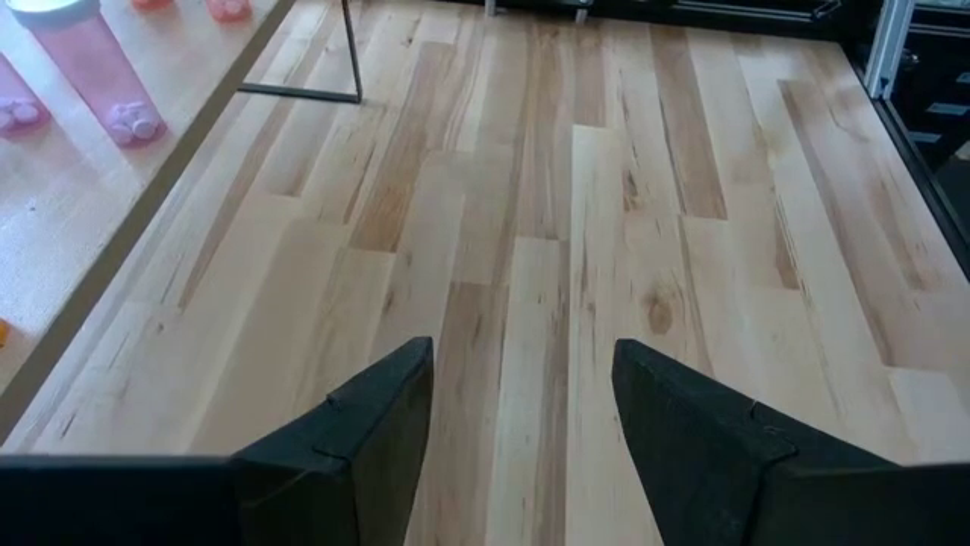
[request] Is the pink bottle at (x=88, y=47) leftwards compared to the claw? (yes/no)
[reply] yes
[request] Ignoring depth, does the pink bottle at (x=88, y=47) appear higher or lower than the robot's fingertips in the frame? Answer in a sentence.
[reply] In the frame, the pink bottle at (x=88, y=47) appears higher than the robot's fingertips.
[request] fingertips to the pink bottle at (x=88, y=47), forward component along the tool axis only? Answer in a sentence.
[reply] The pink bottle at (x=88, y=47) lies ahead of the gripper tips, along the gripper axis, by 10.9cm.
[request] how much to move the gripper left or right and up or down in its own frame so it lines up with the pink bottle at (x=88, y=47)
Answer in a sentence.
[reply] The alignment correction needed for the pink bottle at (x=88, y=47) in the end effector's frame is 16.5cm left and 7.5cm up.
